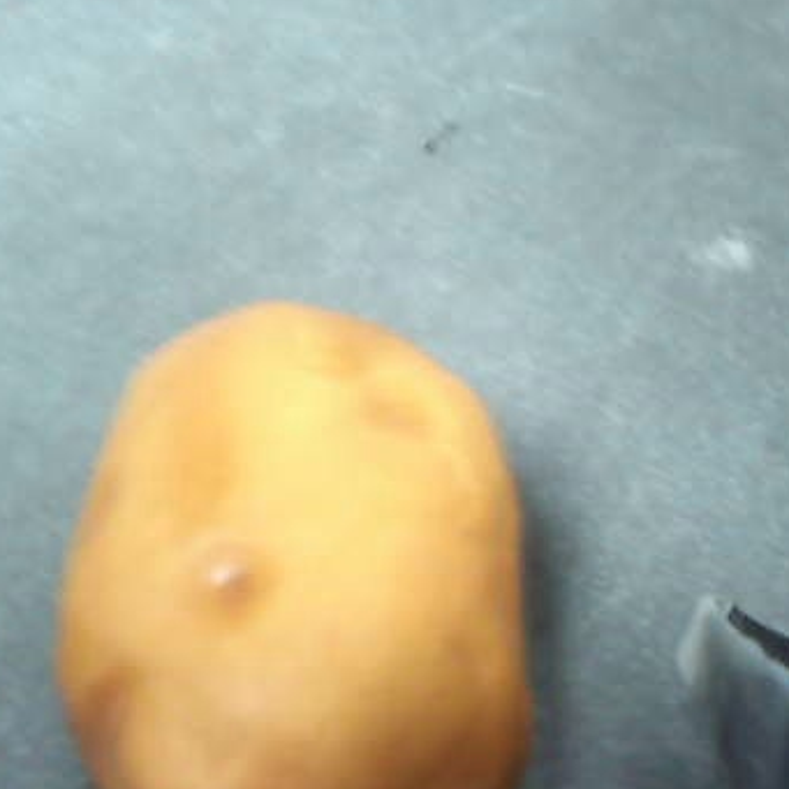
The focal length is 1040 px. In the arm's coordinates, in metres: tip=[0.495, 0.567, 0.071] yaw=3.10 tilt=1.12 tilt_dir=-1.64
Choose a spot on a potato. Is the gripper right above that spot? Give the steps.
Potato: at (295, 614)
Going straight down, the gripper lands at: (357, 623)
Error right in the image ~ -0.009 m
Error up in the image ~ -0.008 m
Image right, in the arm's axes = (cos(yaw), sin(yaw)) = (cos(3.10), sin(3.10)) = (-0.999, 0.042)
Image up, in the arm's axes = (-sin(yaw), cos(yaw)) = (-0.042, -0.999)
Move = error right * image right + error up * image up = -0.009 * (-0.999, 0.042) + (-0.008) * (-0.042, -0.999) = (0.009, 0.008) m
Goal = tip + move = (0.495, 0.567) + (0.009, 0.008) = (0.504, 0.575) m
Distance to move = sqrt(0.009**2 + 0.008**2) = 0.012 m
Lined up (within 0.02 m)? 0.012 < 0.02, so yes
